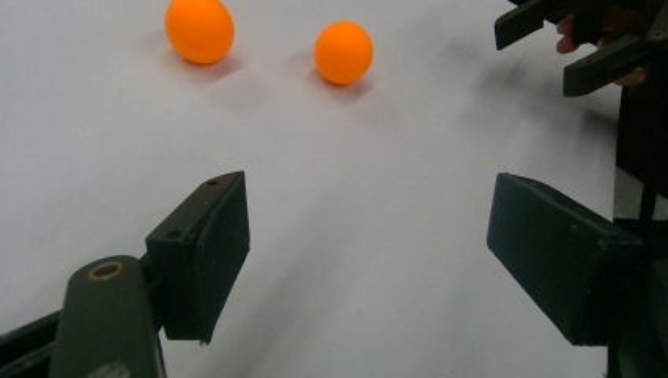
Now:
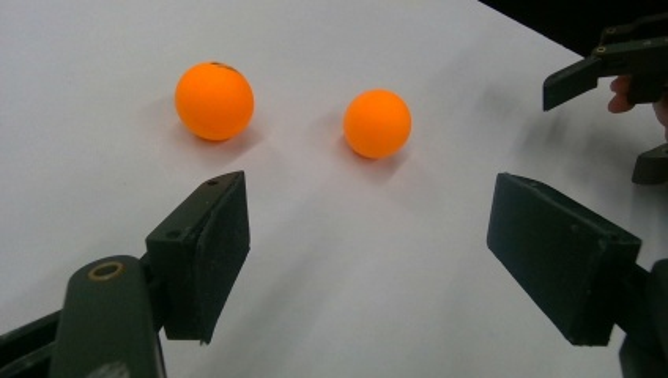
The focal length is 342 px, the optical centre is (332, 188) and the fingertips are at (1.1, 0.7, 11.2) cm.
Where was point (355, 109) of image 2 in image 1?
[324, 39]
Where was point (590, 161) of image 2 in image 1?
[542, 101]
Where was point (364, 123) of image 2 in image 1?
[333, 53]
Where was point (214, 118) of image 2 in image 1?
[200, 38]
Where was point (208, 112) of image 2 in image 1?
[195, 33]
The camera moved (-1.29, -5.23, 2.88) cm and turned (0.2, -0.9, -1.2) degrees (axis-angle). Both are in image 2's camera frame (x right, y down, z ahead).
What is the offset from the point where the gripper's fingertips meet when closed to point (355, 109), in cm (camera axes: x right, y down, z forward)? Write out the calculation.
Match in image 1: (324, 39)
Lens distortion: small
Corrected for the turn = (324, 39) rotated by (-0.2, 0.9, 1.2) degrees = (332, 40)
Shift in y = 40 − 109 = -69 px
Pixels from centre = 40 − 188 = -148 px
Depth = (focal length × move down − pixels from centre × move ahead) / shift = (342 × (-5.23) − (-148) × 2.88) / (-69) = (-1788.66 − (-426.24)) / (-69) = -1362.42 / (-69) = 19.7 cm
Right of the camera = (x − centre x) × depth / focal length = (355 − 332) × 19.7 / 342 = 1.3 cm
Down from the camera = (y − centre y) × depth / focal length = (109 − 188) × 19.7 / 342 = -4.6 cm
Offset = (right, down, depth) − fingertips = (1.3, -4.6, 19.7) − (1.1, 0.7, 11.2) = (0.2, -5.3, 8.5) cm
Is that point where the fingertips would close? no
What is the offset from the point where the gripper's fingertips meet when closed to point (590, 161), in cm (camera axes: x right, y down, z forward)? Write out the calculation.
Match in image 1: (542, 101)
Lens distortion: small
Corrected for the turn = (542, 101) rotated by (-0.2, 0.9, 1.2) degrees = (551, 106)
Shift in y = 106 − 161 = -55 px
Pixels from centre = 106 − 188 = -82 px
Depth = (focal length × move down − pixels from centre × move ahead) / shift = (342 × (-5.23) − (-82) × 2.88) / (-55) = (-1788.66 − (-236.16)) / (-55) = -1552.5 / (-55) = 28.2 cm
Right of the camera ≈ 21.5 cm
Down from the camera ≈ -2.2 cm
Offset = (right, down, depth) − fingertips = (21.5, -2.2, 28.2) − (1.1, 0.7, 11.2) = (20.4, -2.9, 17.0) cm
Is that point where the fingertips would close? no
